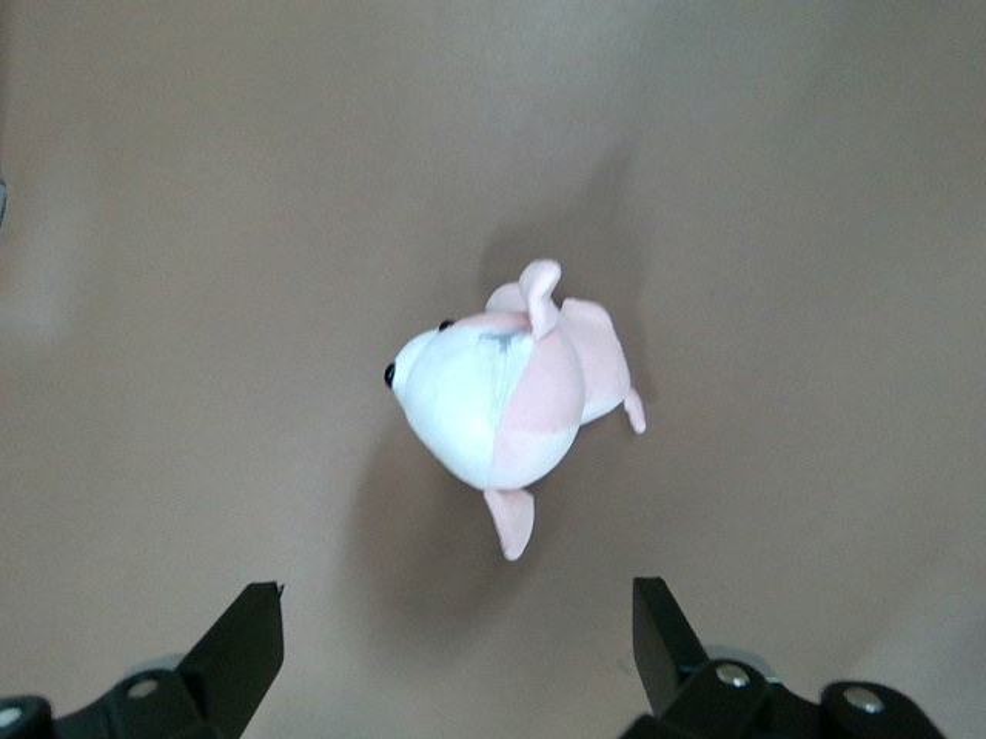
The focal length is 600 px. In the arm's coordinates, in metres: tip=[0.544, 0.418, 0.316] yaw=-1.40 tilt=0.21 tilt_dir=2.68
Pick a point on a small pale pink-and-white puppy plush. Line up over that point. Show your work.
Small pale pink-and-white puppy plush: at (498, 385)
Spot straight below the gripper: (509, 405)
Error right in the image ≈ -0.007 m
Error up in the image ≈ 0.009 m
Image right, in the arm's axes = (cos(yaw), sin(yaw)) = (cos(-1.40), sin(-1.40)) = (0.170, -0.985)
Image up, in the arm's axes = (-sin(yaw), cos(yaw)) = (0.985, 0.170)
Move = error right · image right + error up · image up = -0.007 · (0.170, -0.985) + 0.009 · (0.985, 0.170) = (0.008, 0.008) m
Goal = tip + move = (0.544, 0.418) + (0.008, 0.008) = (0.552, 0.426) m
Distance to move = √(0.008² + 0.008²) = 0.011 m
Lined up before the move (within 0.02 m)? 0.011 < 0.02, so yes
